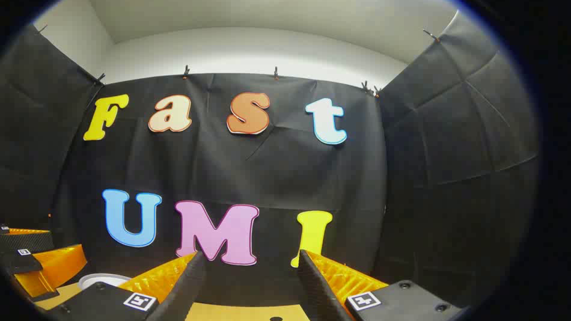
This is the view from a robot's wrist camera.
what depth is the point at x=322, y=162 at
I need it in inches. 37.8 in
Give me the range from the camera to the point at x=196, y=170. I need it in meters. 0.810 m
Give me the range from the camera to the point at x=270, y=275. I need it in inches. 29.0 in
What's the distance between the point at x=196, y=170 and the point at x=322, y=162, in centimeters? 61.3 cm
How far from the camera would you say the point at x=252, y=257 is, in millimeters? 734 mm
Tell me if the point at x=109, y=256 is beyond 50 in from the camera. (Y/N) N
